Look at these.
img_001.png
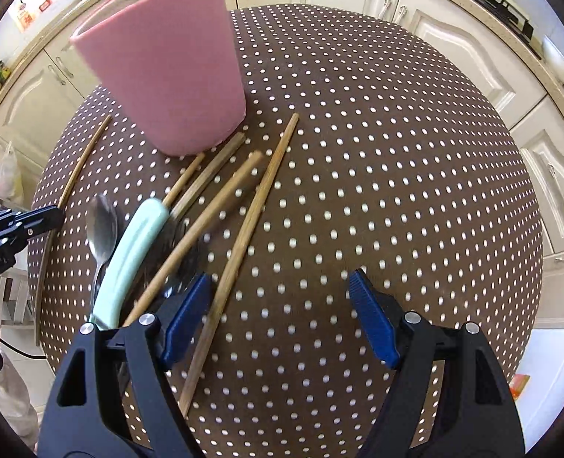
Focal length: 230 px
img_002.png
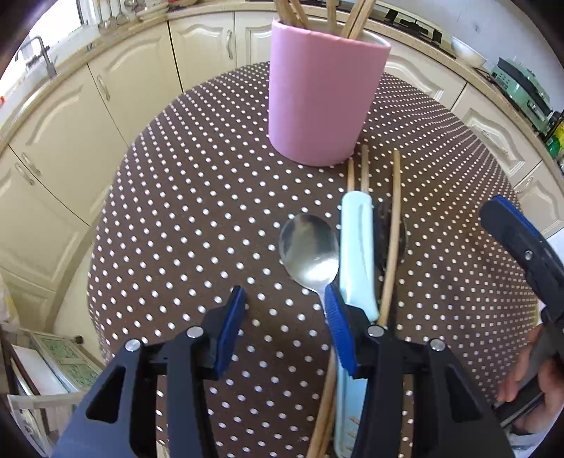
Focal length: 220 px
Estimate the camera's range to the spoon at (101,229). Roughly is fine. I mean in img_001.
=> 133 mm
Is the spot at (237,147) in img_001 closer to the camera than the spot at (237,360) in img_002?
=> nope
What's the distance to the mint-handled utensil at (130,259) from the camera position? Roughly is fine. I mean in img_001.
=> 120 mm
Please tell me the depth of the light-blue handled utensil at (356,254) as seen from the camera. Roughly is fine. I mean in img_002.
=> 137 mm
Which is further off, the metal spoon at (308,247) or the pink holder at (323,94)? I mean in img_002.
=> the metal spoon
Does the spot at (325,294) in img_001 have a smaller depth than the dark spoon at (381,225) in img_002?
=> yep
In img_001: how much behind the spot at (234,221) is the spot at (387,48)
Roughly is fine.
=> 33 mm
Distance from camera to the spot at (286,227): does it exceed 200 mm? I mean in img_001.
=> nope
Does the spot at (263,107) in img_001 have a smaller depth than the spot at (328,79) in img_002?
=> nope
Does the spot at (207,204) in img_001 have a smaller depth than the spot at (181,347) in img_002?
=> nope
